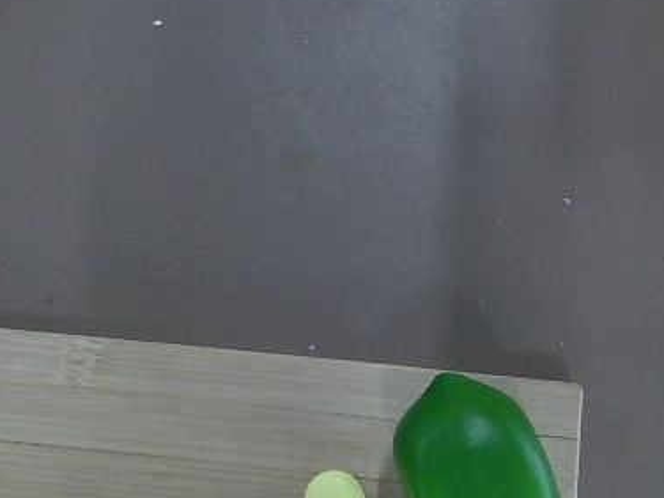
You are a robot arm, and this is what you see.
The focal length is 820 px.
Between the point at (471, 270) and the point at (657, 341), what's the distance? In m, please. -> 0.077m
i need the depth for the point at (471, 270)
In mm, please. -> 327mm
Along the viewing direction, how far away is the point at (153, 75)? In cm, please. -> 34.3cm
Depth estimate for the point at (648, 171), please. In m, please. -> 0.336m
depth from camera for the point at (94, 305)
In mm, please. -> 324mm
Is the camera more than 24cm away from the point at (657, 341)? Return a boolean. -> true
